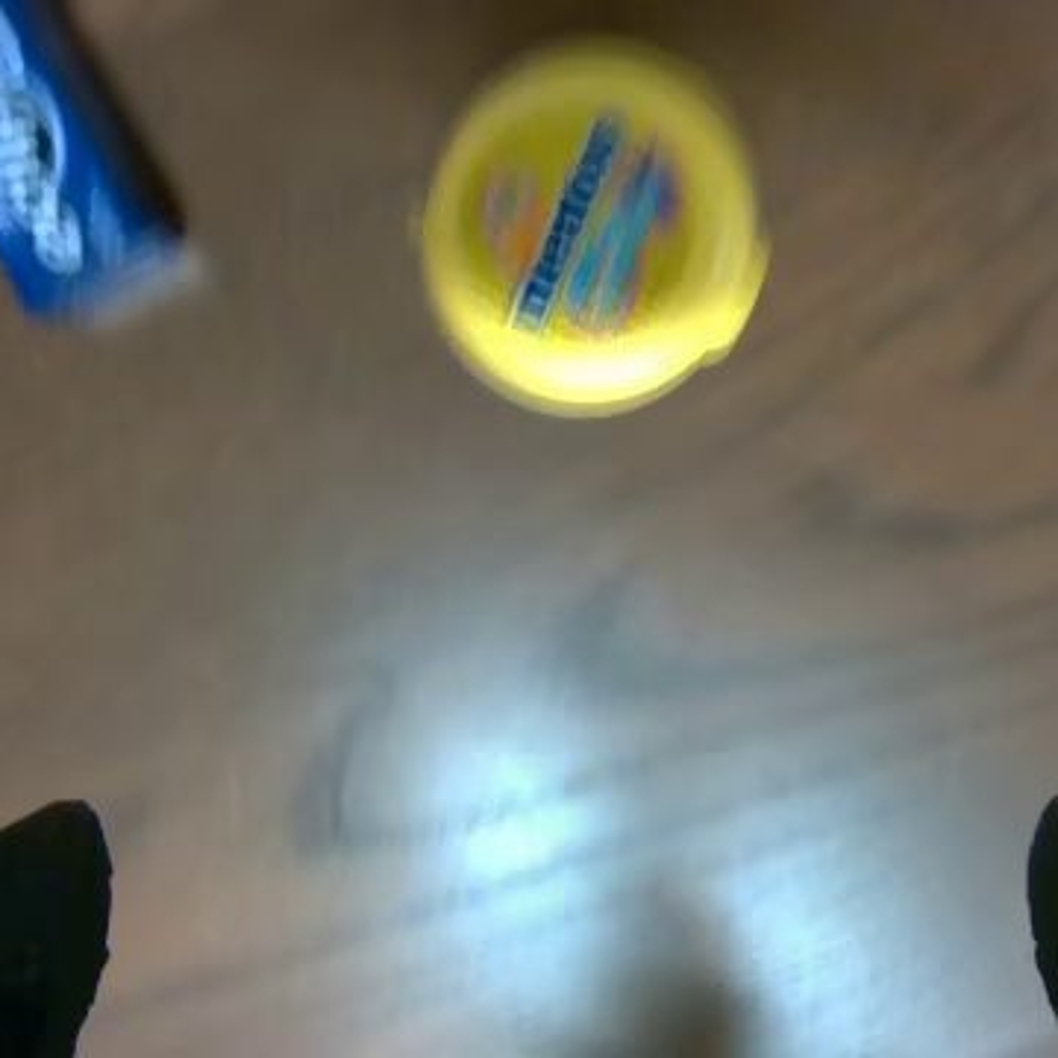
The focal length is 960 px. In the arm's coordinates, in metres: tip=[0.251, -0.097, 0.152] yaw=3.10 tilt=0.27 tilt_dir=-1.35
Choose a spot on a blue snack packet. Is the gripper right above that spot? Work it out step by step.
Blue snack packet: at (66, 201)
Where the gripper would land: (602, 554)
Gap right in the image ≈ -0.132 m
Gap up in the image ≈ 0.089 m
Image right, in the arm's axes = (cos(yaw), sin(yaw)) = (cos(3.10), sin(3.10)) = (-0.999, 0.042)
Image up, in the arm's axes = (-sin(yaw), cos(yaw)) = (-0.042, -0.999)
Move = gap right × image right + gap up × image up = -0.132 × (-0.999, 0.042) + 0.089 × (-0.042, -0.999) = (0.128, -0.094) m
Target = tip + move = (0.251, -0.097) + (0.128, -0.094) = (0.379, -0.191) m
Length of the move = √(0.128² + (-0.094)²) = 0.159 m
Lined up (within 0.02 m)? 0.159 ≥ 0.02, so no
